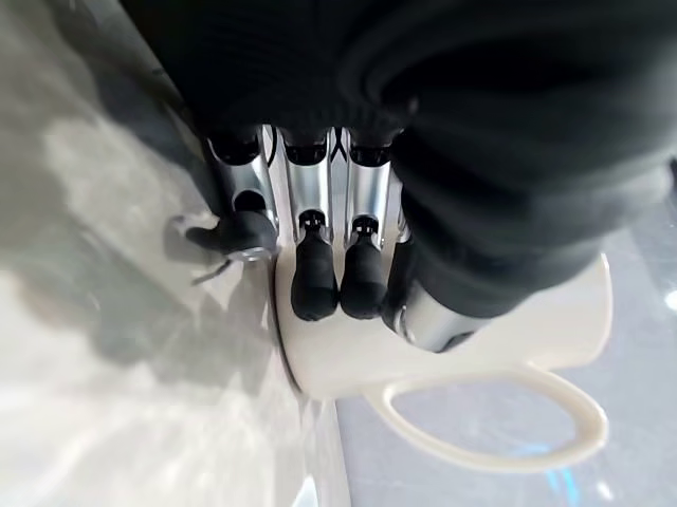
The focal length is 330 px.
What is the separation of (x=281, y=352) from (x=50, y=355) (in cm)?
12.9

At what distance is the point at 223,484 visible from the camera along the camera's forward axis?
0.304 feet

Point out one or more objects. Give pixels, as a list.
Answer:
- cream cup (465, 348)

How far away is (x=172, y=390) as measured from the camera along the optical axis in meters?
0.076

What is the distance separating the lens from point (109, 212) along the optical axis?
6.3 centimetres

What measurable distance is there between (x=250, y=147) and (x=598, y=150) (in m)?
0.091

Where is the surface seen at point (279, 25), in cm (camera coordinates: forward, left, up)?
(5.5, 1.1, 4.2)

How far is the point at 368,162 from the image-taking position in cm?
12.0

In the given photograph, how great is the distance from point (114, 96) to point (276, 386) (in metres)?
0.123

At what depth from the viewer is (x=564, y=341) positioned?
0.161m

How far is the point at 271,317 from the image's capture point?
160mm

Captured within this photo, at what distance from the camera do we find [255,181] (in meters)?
0.107

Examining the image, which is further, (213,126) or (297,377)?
(297,377)

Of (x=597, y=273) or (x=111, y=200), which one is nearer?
(x=111, y=200)

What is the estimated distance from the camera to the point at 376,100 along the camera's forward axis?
2.43 inches

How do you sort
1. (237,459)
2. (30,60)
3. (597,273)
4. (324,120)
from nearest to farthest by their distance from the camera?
(30,60) → (324,120) → (237,459) → (597,273)

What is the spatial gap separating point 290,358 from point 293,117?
5.00 inches

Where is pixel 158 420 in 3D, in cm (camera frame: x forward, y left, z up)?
(6.9, 3.9, -3.0)
